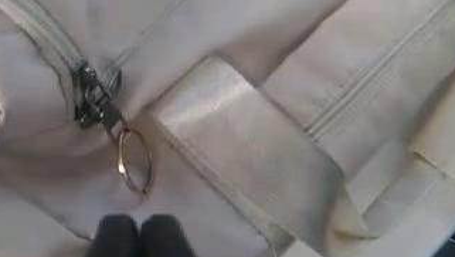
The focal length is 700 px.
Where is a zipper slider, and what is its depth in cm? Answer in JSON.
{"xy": [97, 108], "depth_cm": 28.2}
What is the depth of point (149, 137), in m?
0.305
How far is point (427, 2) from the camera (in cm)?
35.6
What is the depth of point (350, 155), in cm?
33.3
